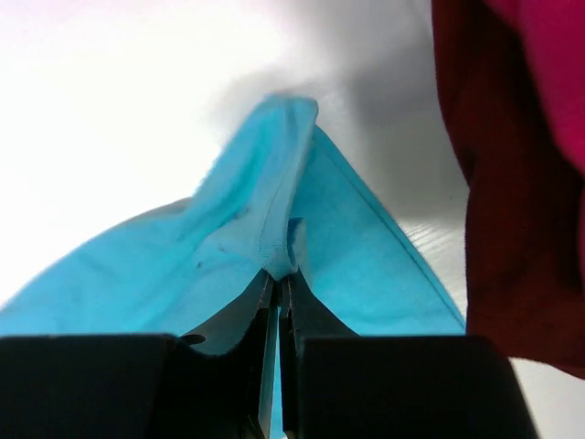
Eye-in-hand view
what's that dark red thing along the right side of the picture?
It's a piece of dark red cloth.
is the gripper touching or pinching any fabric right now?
Yes, its fingertips are pinching some fabric.
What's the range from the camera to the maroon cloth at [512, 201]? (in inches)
4.1 in
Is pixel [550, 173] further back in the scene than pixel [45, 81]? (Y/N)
N
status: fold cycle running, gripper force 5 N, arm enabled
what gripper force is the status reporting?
The reported gripper force is 5 N.
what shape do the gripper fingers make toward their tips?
They taper to a narrow point.
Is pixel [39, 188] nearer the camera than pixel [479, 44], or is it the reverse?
Pixel [479, 44]
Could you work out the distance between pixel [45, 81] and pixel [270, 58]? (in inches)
5.3 in
